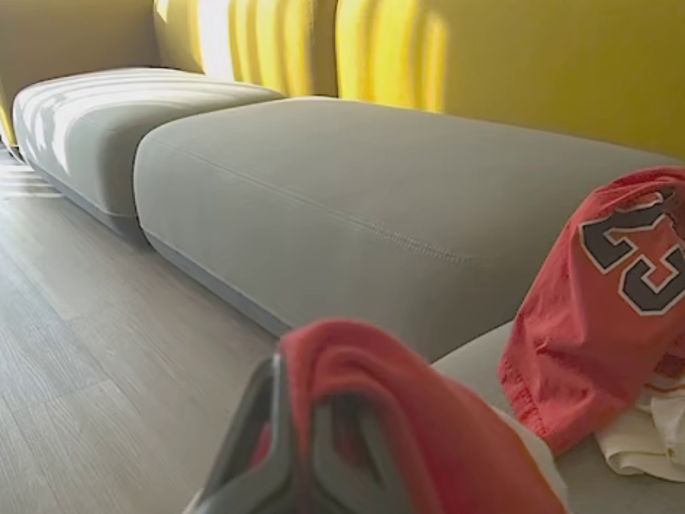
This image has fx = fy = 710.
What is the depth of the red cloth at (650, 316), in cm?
48.4
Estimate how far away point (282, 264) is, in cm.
118.4
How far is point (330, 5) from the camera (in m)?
1.940
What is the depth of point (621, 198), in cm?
48.4
